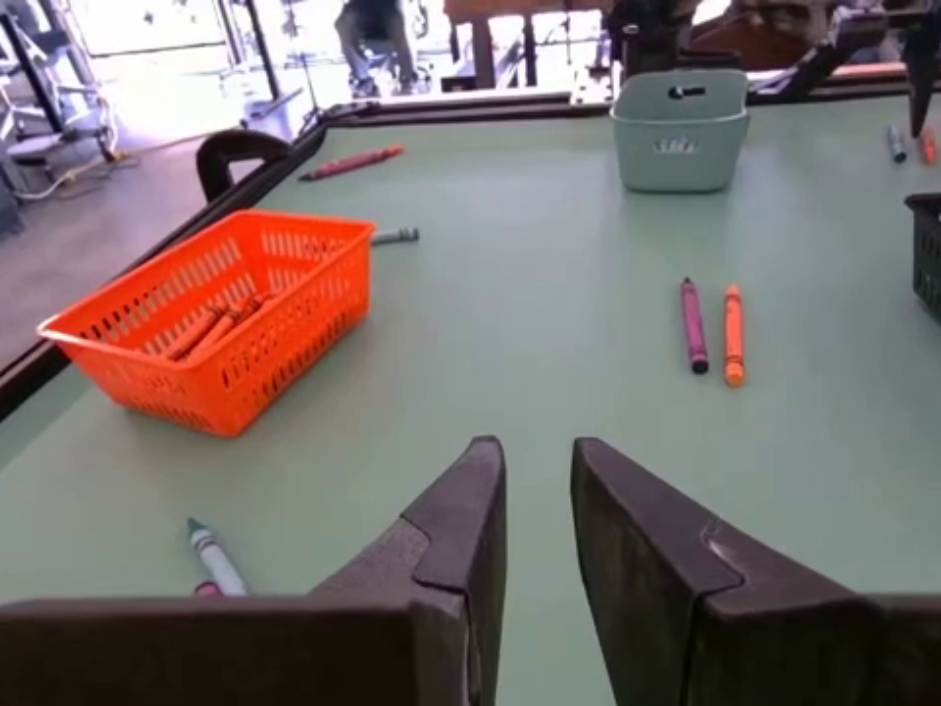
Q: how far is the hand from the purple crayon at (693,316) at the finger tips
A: 29.2 centimetres
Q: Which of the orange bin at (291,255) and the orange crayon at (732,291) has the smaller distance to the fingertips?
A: The orange crayon
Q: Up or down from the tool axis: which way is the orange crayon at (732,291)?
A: Down
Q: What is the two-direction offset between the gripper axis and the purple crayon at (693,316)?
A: Right 11.5 centimetres, then down 4.9 centimetres
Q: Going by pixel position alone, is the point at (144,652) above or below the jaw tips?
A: Below
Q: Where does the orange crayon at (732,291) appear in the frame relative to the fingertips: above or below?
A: Above
